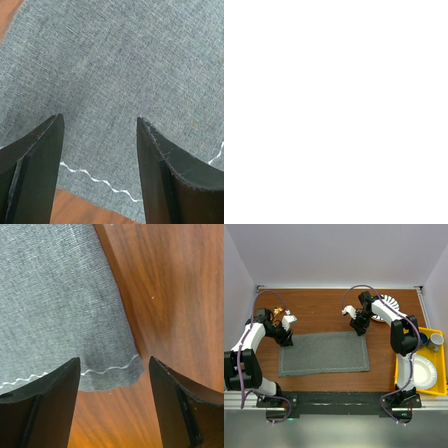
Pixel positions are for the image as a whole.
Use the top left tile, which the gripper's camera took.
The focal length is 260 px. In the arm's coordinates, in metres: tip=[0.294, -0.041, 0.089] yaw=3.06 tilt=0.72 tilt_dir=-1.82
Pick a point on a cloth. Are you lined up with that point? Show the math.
Cloth: pixel (164, 16)
Where the gripper would land if it went straight down: (90, 96)
Error right in the image ~ 0.064 m
Error up in the image ~ 0.067 m
Image right, in the arm's axes = (cos(yaw), sin(yaw)) = (cos(3.06), sin(3.06)) = (-0.997, 0.082)
Image up, in the arm's axes = (-sin(yaw), cos(yaw)) = (-0.082, -0.997)
Move = error right * image right + error up * image up = 0.064 * (-0.997, 0.082) + 0.067 * (-0.082, -0.997) = (-0.069, -0.062) m
Goal = tip + move = (0.294, -0.041) + (-0.069, -0.062) = (0.225, -0.103) m
Distance to move = sqrt((-0.069)**2 + (-0.062)**2) = 0.093 m
Lined up (within 0.02 m)? 0.093 >= 0.02, so no
